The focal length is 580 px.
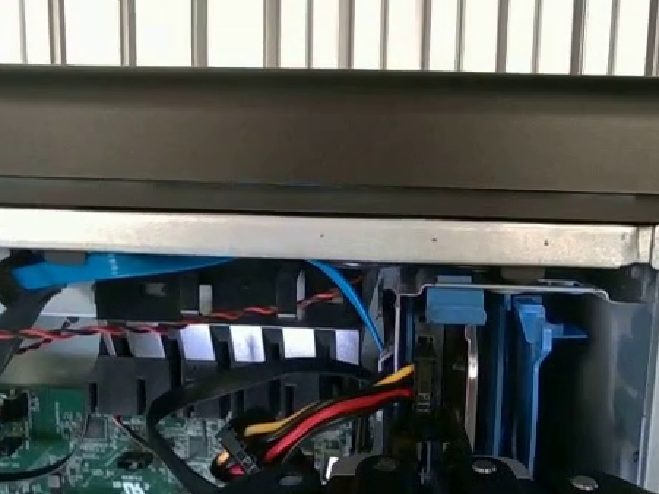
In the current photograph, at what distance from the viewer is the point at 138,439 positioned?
1.025ft

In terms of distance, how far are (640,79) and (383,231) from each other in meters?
0.076

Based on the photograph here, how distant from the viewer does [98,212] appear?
15.5cm

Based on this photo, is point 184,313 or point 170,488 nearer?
point 184,313

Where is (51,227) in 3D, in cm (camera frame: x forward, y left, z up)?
(15.7, 7.2, 0.5)

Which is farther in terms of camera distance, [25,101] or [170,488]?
[170,488]

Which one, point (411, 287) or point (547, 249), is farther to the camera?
point (411, 287)

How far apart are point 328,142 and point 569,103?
0.060 meters

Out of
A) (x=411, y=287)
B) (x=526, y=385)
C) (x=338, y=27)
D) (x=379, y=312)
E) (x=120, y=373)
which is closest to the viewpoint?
(x=411, y=287)

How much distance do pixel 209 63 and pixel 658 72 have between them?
0.245 m

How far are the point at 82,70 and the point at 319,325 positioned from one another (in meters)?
0.116

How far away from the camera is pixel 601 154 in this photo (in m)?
0.136

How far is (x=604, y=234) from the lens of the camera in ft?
0.453

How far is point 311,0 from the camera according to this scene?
12.50 inches

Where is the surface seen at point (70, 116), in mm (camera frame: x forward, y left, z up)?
(152, 65, 33)

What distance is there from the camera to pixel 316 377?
0.757 ft

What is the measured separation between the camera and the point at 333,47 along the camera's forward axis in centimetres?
31.8

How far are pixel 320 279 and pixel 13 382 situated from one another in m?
0.230

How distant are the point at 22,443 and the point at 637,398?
0.326 m

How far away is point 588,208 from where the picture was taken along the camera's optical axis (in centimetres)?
13.8

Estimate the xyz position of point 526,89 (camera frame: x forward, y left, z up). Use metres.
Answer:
(0.140, -0.049, 0.039)

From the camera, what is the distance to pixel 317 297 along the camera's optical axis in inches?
8.50

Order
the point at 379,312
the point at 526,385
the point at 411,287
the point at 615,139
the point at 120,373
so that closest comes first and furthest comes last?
the point at 615,139 < the point at 411,287 < the point at 526,385 < the point at 379,312 < the point at 120,373
